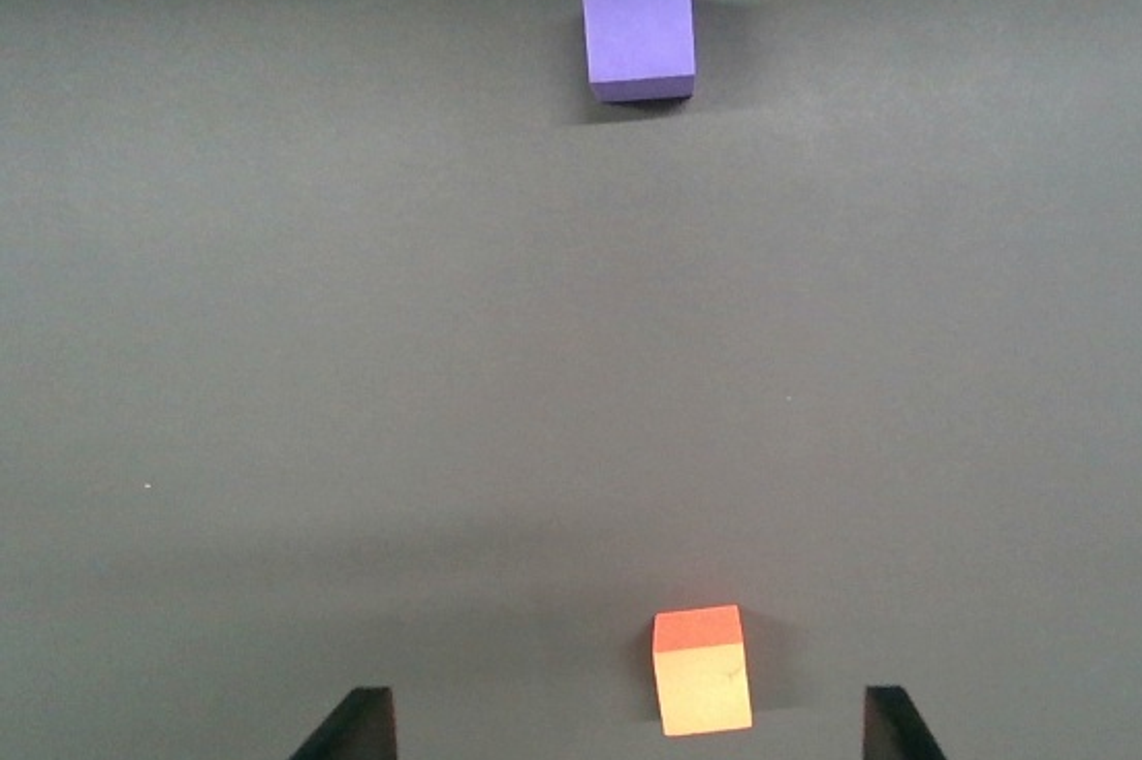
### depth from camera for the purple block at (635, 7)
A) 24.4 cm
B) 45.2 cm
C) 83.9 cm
B

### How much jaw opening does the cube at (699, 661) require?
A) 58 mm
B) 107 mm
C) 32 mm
A

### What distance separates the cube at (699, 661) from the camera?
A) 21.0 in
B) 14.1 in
A

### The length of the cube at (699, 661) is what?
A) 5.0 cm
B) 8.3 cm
B

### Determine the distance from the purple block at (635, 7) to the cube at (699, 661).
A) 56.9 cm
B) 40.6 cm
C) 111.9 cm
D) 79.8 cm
B

